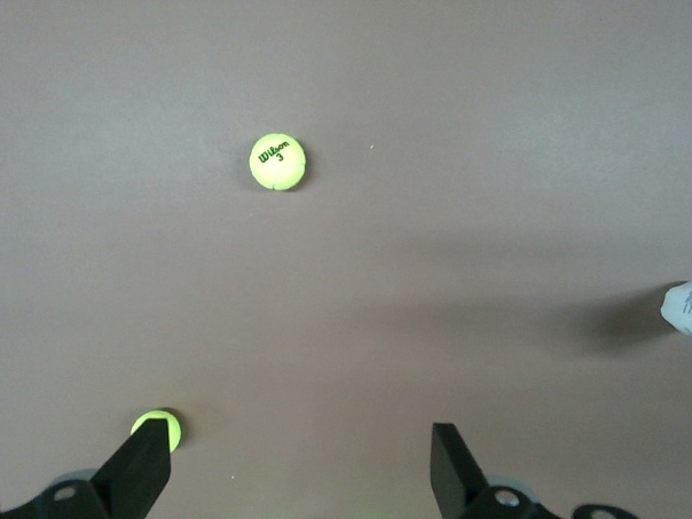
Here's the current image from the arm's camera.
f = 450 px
The Euclidean distance from the gripper fingertips to the ball at 277,155 is 42.1 centimeters.
